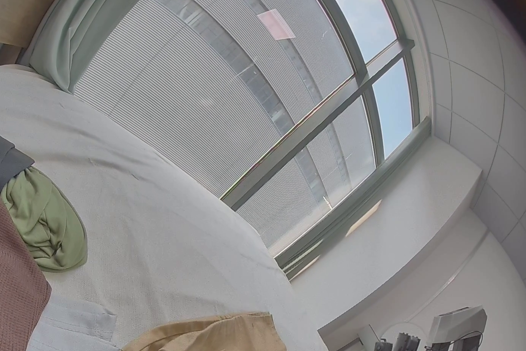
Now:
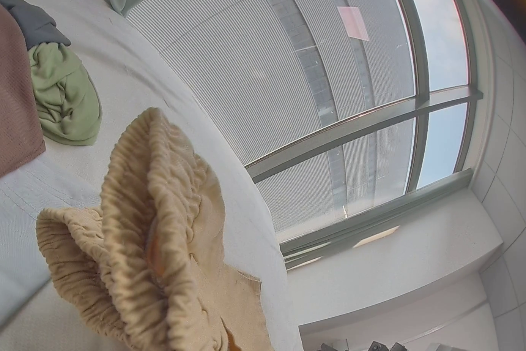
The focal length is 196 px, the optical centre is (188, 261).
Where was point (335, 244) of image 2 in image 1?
[329, 239]
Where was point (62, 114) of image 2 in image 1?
[53, 247]
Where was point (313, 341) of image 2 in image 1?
[337, 339]
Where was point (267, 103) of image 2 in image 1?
[224, 133]
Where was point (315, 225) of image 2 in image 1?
[304, 228]
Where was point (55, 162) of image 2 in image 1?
[62, 296]
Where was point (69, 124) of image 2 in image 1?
[63, 257]
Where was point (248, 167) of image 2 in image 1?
[225, 198]
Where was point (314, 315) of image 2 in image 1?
[329, 315]
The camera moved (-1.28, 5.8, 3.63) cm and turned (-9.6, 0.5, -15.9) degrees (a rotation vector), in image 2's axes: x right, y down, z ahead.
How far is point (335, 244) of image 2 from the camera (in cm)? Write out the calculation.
In image 1: (329, 239)
Lens distortion: too large to triangulate
Depth by eye ≈ 173.9 cm
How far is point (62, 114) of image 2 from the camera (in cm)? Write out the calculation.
In image 1: (53, 247)
Lens distortion: too large to triangulate
Depth by eye ≈ 14.3 cm
